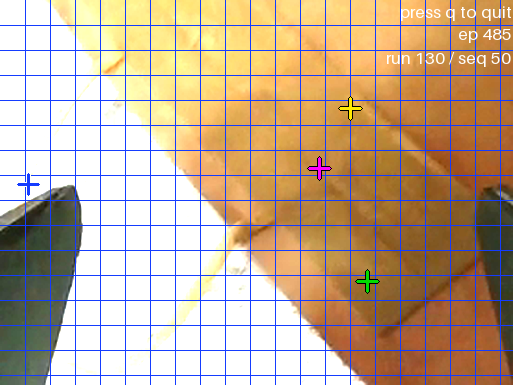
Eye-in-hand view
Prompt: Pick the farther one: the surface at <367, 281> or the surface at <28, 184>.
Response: The surface at <28, 184>.

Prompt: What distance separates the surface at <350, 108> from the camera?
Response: 22.2 cm.

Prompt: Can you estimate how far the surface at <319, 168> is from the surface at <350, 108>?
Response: 2.1 cm.

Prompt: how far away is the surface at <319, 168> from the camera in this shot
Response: 22.5 cm.

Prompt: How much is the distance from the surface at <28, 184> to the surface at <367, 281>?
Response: 12.0 cm.

